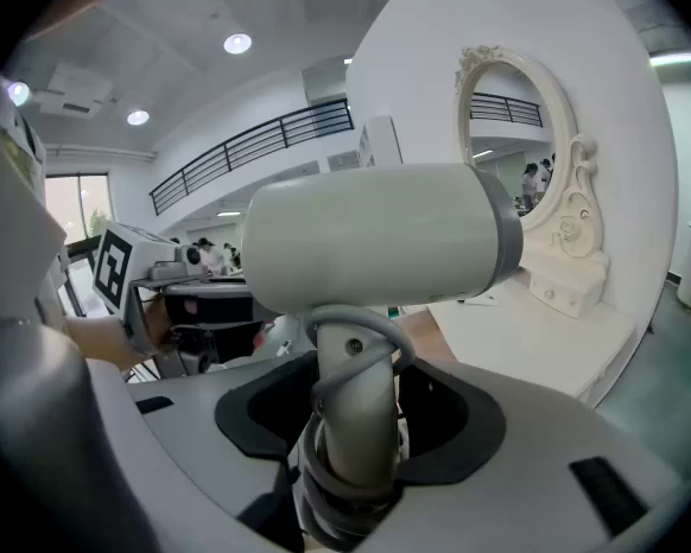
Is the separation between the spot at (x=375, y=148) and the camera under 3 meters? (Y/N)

Y

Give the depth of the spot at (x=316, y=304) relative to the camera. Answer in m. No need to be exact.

0.09 meters or so.

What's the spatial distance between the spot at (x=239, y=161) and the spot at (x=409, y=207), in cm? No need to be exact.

Somewhere around 490 centimeters.

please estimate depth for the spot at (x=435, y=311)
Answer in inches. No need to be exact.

The spot at (x=435, y=311) sits about 19 inches away.

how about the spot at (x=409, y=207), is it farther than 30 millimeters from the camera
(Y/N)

Y

